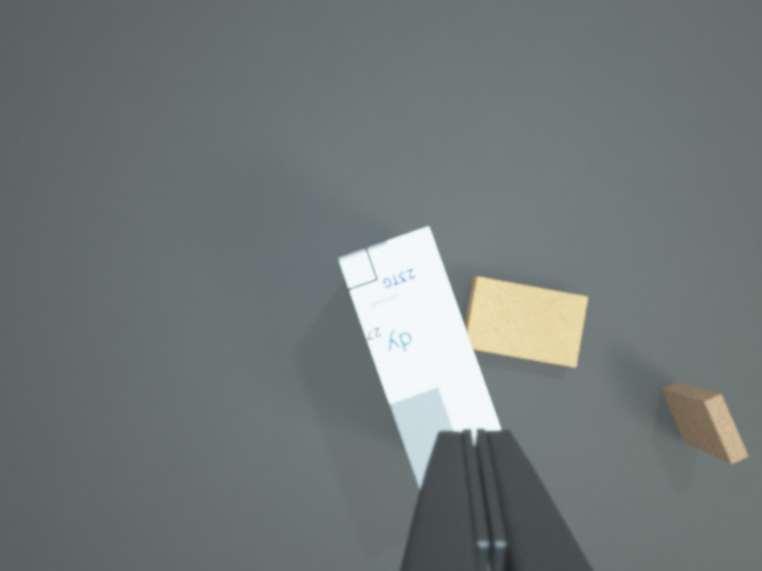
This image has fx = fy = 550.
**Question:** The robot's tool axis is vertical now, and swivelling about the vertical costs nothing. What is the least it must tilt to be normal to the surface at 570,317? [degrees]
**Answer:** 0 degrees

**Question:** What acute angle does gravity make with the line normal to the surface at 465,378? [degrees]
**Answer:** 0 degrees

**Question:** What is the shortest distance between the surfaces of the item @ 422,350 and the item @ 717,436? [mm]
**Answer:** 163 mm

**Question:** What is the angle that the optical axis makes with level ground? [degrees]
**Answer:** 88 degrees

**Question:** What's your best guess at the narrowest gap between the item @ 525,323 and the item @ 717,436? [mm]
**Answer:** 86 mm

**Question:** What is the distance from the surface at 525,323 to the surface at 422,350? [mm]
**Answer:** 137 mm

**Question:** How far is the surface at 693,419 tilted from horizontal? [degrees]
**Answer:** 90 degrees

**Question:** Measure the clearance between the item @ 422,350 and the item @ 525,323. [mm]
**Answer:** 6 mm

